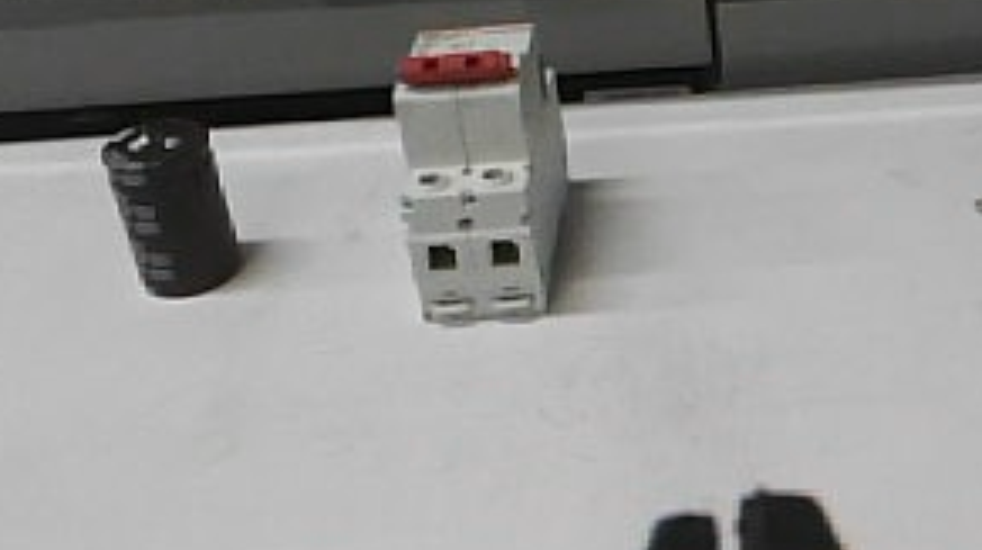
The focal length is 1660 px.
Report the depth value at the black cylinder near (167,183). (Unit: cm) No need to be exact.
approximately 48 cm
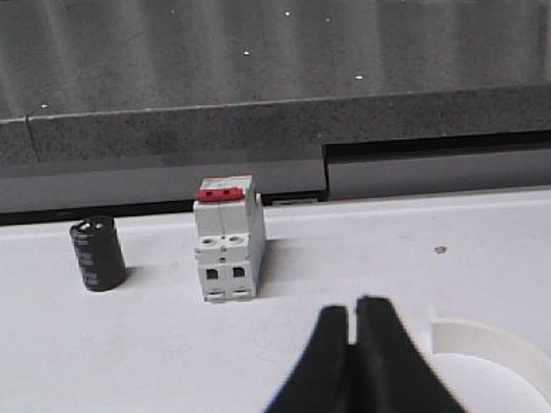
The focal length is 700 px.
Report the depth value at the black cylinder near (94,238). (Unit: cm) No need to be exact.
approximately 48 cm
